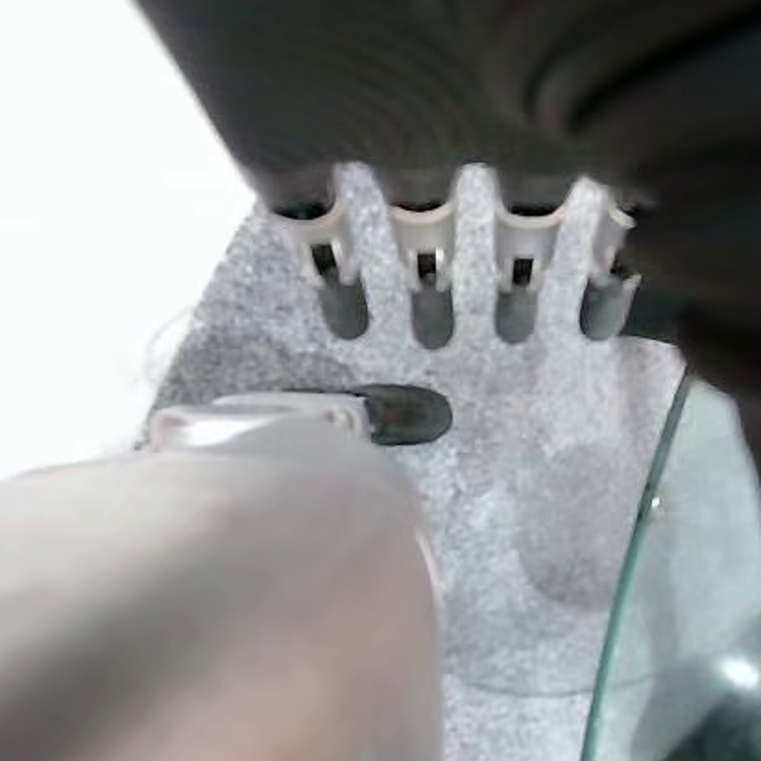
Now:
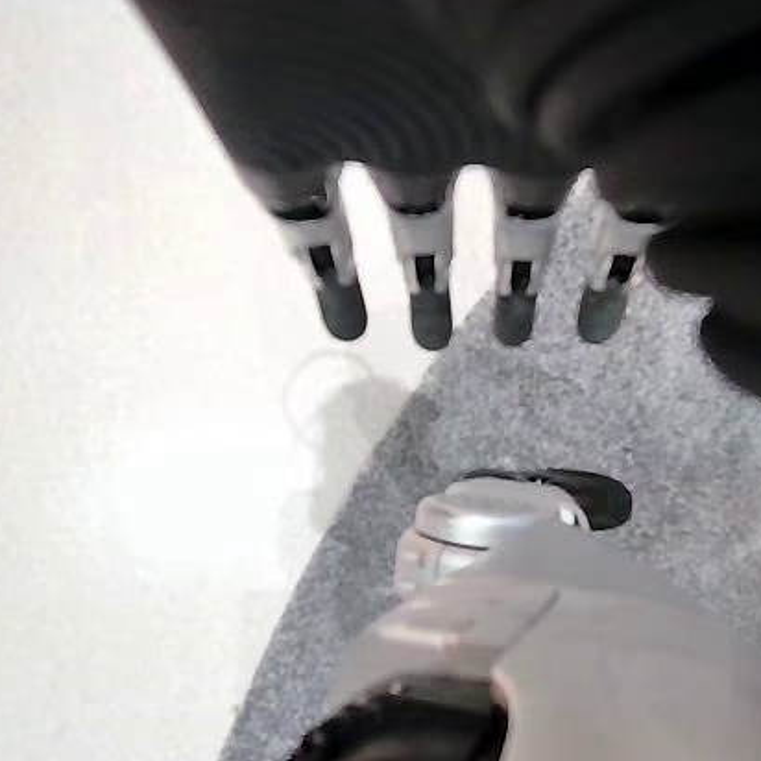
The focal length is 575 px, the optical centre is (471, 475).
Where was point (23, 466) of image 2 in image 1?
out of view
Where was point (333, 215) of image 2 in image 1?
on the gripper
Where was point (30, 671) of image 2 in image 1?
out of view
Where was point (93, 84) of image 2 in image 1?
out of view
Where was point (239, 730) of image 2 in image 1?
hidden
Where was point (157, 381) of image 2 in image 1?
out of view
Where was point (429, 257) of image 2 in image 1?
on the gripper
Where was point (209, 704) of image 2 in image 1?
hidden
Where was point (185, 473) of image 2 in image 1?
out of view
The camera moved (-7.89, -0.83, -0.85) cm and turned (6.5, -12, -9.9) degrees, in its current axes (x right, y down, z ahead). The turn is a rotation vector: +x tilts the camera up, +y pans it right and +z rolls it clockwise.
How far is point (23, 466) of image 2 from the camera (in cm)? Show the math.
Match in image 1: out of view, so can't triangulate
Estimated depth ≈ 66.1 cm
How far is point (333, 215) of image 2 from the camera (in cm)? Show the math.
Match in image 1: it moves with the camera, so can't triangulate
Estimated depth ≈ 13.6 cm
